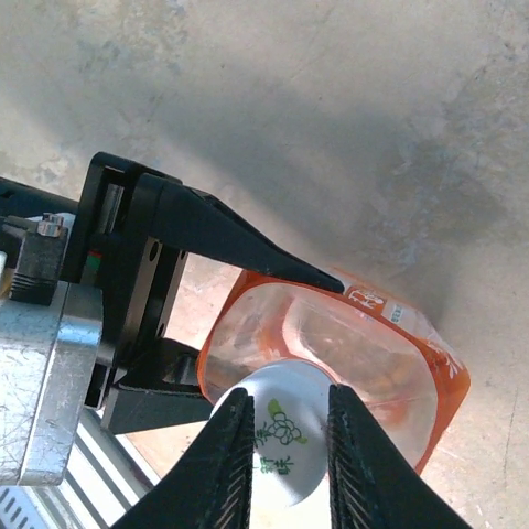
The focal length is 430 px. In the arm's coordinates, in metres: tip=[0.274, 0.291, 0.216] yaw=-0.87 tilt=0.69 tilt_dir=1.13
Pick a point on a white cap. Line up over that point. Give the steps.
White cap: at (289, 390)
Going straight down, the gripper lands at: (292, 409)
Gap right in the image ≈ 0.000 m
Gap up in the image ≈ 0.004 m
Image right, in the arm's axes = (cos(yaw), sin(yaw)) = (cos(-0.87), sin(-0.87)) = (0.645, -0.764)
Image up, in the arm's axes = (-sin(yaw), cos(yaw)) = (0.764, 0.645)
Move = gap right × image right + gap up × image up = 0.000 × (0.645, -0.764) + 0.004 × (0.764, 0.645) = (0.003, 0.003) m
Goal = tip + move = (0.274, 0.291) + (0.003, 0.003) = (0.277, 0.294) m
Length of the move = √(0.003² + 0.003²) = 0.004 m
Already lined up (within 0.02 m)? 0.004 < 0.02, so yes
